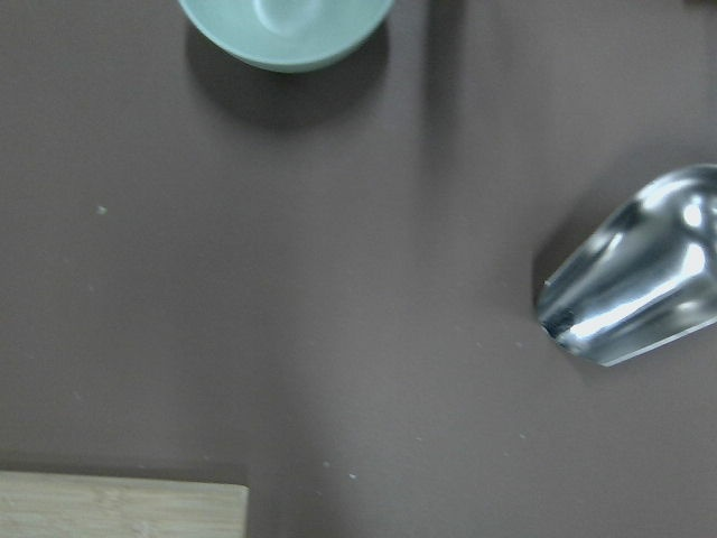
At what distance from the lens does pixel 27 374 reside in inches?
12.76

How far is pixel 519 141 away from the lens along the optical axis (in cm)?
33.8

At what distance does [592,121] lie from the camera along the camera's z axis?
339 millimetres

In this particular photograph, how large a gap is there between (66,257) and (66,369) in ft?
0.23

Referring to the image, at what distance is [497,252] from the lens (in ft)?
1.10

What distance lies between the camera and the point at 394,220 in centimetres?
33.1

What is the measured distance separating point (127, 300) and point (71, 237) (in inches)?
2.14

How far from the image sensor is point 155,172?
330 mm

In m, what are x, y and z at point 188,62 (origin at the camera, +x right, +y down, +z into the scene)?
(-0.110, -0.132, 0.334)

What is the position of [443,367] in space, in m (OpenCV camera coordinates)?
(0.053, 0.063, 0.329)

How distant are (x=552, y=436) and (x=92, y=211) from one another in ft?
1.07

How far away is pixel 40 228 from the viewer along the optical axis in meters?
0.33

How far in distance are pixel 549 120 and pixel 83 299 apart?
321 mm

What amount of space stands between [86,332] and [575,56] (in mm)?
361

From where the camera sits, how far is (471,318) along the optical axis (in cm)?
33.2

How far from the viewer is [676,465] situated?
0.33 metres

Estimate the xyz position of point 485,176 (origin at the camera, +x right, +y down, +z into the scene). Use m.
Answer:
(0.081, -0.059, 0.336)

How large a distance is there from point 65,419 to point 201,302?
0.365 feet
